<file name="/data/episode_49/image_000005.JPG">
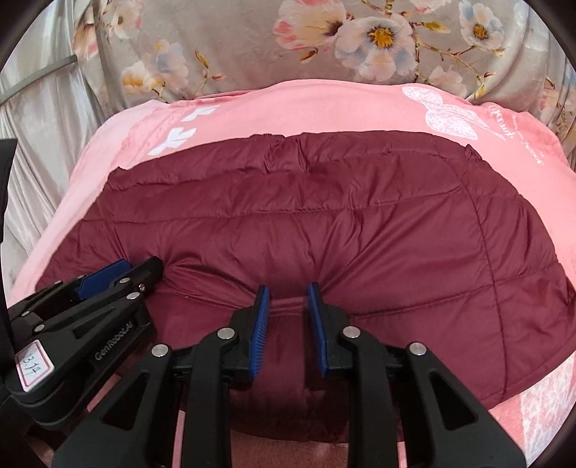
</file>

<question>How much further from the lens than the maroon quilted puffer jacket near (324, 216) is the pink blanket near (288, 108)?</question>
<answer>257 mm</answer>
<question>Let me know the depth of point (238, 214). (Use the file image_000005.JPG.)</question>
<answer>153 mm</answer>
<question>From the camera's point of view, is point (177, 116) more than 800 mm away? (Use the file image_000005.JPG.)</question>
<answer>No</answer>
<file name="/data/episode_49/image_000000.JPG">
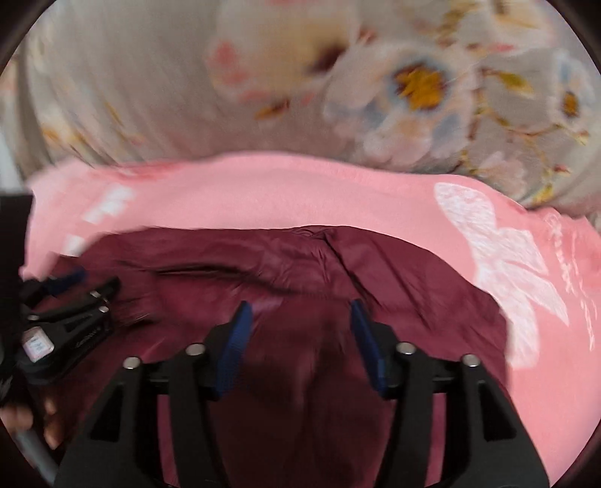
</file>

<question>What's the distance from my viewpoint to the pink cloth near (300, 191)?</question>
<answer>261 mm</answer>
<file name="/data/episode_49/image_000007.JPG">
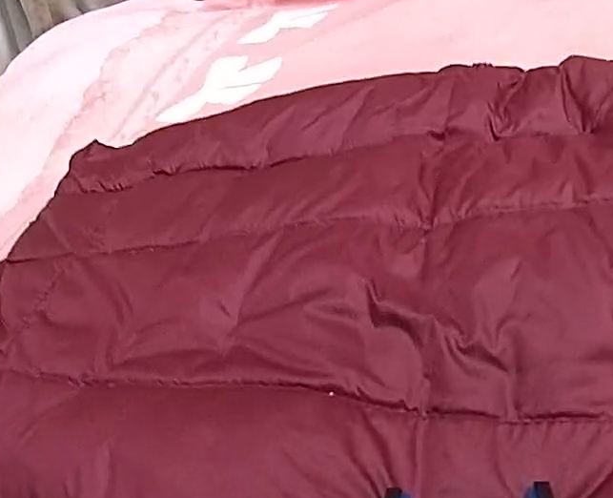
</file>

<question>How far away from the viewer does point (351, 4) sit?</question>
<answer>592 mm</answer>
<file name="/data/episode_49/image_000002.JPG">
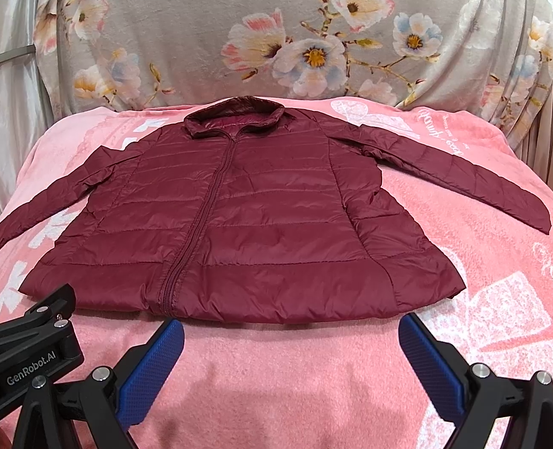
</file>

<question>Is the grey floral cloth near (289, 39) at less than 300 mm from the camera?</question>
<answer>No</answer>
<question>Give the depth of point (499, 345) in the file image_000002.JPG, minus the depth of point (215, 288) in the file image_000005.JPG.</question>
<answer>37 mm</answer>
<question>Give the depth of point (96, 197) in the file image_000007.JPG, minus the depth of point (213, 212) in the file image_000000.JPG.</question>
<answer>52 mm</answer>
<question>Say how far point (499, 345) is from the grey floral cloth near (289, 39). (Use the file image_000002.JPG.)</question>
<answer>775 mm</answer>
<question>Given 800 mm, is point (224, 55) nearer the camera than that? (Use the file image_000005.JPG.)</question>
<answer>Yes</answer>
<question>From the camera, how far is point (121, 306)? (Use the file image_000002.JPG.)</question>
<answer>197 mm</answer>
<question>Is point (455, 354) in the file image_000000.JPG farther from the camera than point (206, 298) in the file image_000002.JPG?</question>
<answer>No</answer>
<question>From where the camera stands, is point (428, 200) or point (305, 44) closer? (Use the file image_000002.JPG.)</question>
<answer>Point (428, 200)</answer>
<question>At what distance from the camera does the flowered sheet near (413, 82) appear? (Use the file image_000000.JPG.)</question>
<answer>200 mm</answer>
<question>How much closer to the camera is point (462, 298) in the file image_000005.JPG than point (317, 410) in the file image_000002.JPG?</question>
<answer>57 mm</answer>
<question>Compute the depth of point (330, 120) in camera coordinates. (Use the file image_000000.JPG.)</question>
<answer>271 mm</answer>
